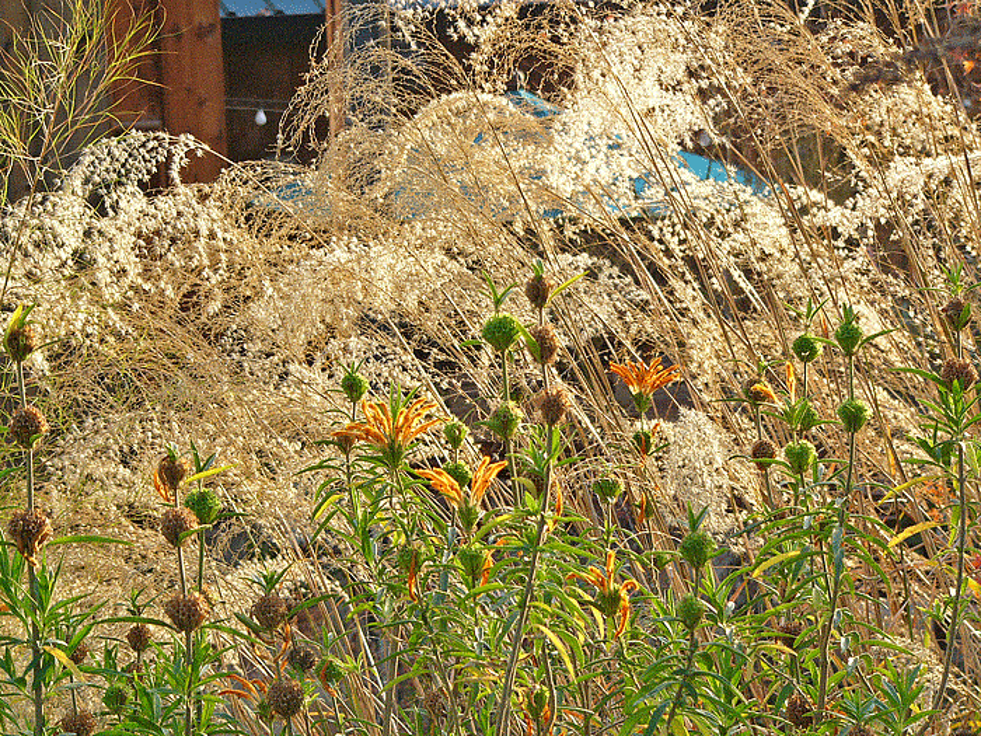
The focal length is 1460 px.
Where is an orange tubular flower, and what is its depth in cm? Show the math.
Location: (390, 428)
Edge pixels: (334, 436), (442, 419)
Apparent size = sqrt((442 - 334)^2 + (436 - 419)^2) = 109 px
Physical size: about 12.3 cm
Distance from the camera = focal length * physical size / apparent size = 1460 * 12.3 / 109 = 164.8 cm
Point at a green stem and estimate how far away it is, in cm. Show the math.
Location: (959, 593)
Edge pixels: (922, 733), (962, 442)
Apparent size = sqrt((962 - 922)^2 + (733 - 442)^2) = 294 px
Physical size: about 32.6 cm
Distance from the camera = focal length * physical size / apparent size = 1460 * 32.6 / 294 = 161.9 cm
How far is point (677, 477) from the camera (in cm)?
241.9
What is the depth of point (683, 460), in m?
2.398
